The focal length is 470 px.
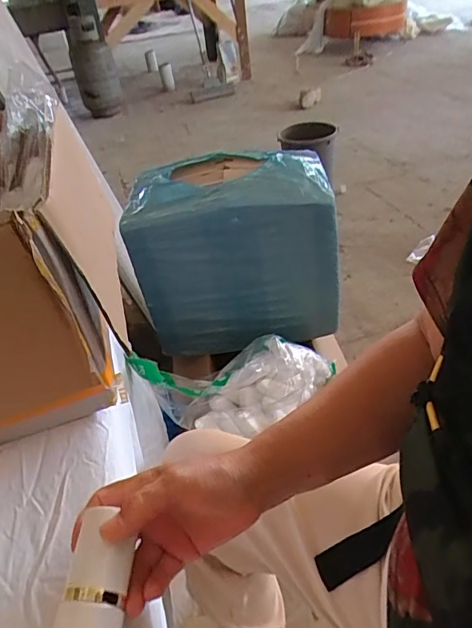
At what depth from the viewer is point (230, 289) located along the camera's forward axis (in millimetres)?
999

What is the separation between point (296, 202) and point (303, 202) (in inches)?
0.55

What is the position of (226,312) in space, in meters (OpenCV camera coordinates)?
(-0.022, -0.003, 1.039)

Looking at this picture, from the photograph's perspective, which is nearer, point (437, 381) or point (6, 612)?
point (437, 381)

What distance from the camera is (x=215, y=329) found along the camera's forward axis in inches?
41.81

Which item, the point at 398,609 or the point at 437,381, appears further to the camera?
the point at 398,609

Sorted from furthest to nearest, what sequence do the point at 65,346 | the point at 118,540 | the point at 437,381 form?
the point at 65,346
the point at 118,540
the point at 437,381

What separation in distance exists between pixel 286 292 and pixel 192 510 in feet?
2.38

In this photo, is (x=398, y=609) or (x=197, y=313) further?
(x=197, y=313)

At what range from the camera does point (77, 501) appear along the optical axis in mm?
403

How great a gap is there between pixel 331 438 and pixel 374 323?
1.25m

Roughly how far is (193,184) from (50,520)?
0.76 m

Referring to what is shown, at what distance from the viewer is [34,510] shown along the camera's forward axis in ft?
1.31

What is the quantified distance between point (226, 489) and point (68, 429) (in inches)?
7.93

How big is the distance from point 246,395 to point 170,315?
250 mm

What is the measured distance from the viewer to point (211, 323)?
41.31 inches

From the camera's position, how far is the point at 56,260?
0.38 meters

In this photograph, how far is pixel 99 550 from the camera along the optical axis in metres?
0.31

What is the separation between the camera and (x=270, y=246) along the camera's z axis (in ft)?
3.10

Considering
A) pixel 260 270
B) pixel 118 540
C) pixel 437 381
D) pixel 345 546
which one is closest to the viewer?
pixel 437 381

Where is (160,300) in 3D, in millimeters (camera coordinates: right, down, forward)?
(-160, -30, 999)

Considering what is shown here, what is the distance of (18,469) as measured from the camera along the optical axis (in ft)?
1.42

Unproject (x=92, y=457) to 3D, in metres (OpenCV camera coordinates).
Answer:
(-0.132, 0.132, 0.435)
